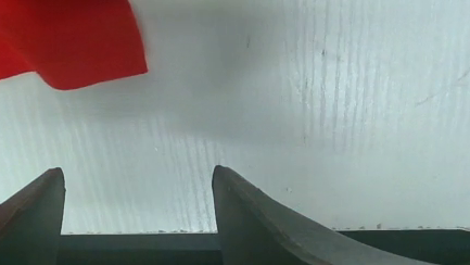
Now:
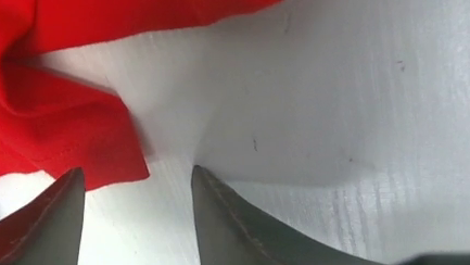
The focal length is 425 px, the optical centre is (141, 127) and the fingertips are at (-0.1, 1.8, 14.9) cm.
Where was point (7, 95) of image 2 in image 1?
out of view
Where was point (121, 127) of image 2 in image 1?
[125, 19]
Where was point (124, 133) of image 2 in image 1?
[127, 25]
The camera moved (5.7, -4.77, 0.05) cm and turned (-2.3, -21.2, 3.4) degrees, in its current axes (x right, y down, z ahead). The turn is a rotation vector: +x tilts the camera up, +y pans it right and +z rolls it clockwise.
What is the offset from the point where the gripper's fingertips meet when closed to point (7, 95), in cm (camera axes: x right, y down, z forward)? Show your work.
Same point in image 1: out of view, so can't triangulate
Depth ≈ 14.6 cm
Right of the camera = (x − centre x) × depth / focal length = (7 − 141) × 14.6 / 425 = -4.6 cm
Down from the camera = (y − centre y) × depth / focal length = (95 − 127) × 14.6 / 425 = -1.1 cm
From the fingertips = (right, down, depth) − fingertips = (-4.6, -1.1, 14.6) − (-0.1, 1.8, 14.9) = (-4.5, -2.9, -0.3) cm
Between the fingers? no
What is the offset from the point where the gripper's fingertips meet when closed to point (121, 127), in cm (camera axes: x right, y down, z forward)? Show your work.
Same point in image 1: (125, 19)
Lens distortion: small
With the camera's turn undone = (125, 19) rotated by (2.3, 21.2, -3.4) degrees = (281, -10)
Disparity in x = 281 − 121 = 160 px
Pixels from centre = 281 − 141 = 140 px
Depth = (focal length × move right − pixels from centre × move ahead) / disparity = (425 × 5.7 − 140 × 0.05) / 160 = (2422.5 − 7) / 160 = 2415.5 / 160 = 15.1 cm
Right of the camera = (x − centre x) × depth / focal length = (121 − 141) × 15.1 / 425 = -0.7 cm
Down from the camera = (y − centre y) × depth / focal length = (127 − 127) × 15.1 / 425 = 0.0 cm
From the fingertips = (right, down, depth) − fingertips = (-0.7, 0.0, 15.1) − (-0.1, 1.8, 14.9) = (-0.6, -1.8, 0.2) cm
Between the fingers? maybe
